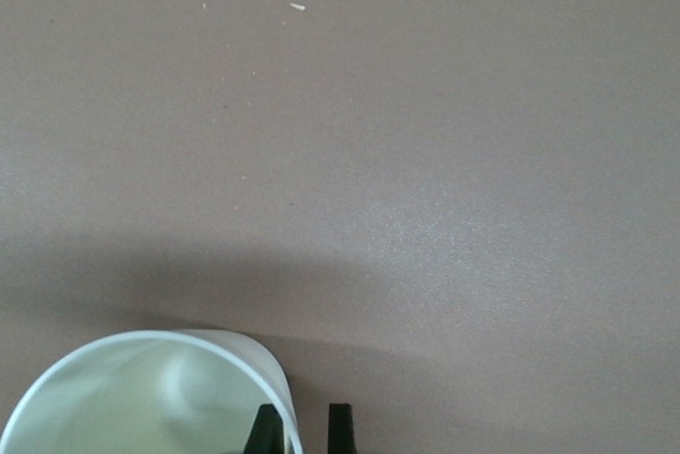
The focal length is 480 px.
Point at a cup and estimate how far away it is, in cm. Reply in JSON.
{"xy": [159, 401], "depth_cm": 19.2}
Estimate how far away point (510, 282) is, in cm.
19.8
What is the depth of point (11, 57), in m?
0.198
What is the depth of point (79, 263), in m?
0.196
